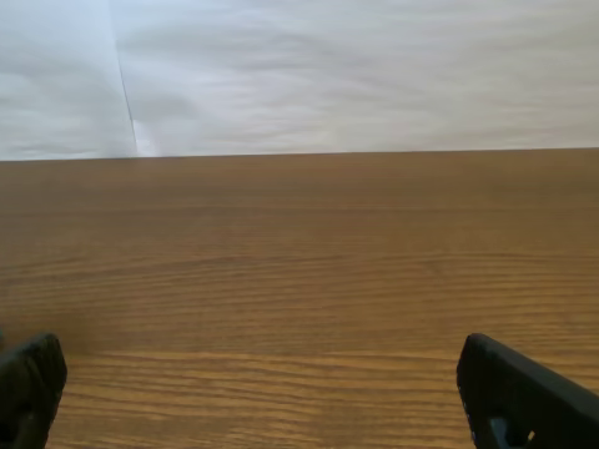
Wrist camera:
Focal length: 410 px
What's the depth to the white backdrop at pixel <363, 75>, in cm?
Roughly 57.7 cm.
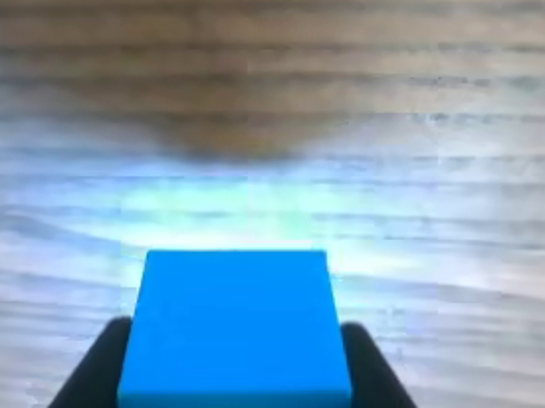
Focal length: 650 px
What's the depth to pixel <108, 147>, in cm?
Roughly 13.4 cm.
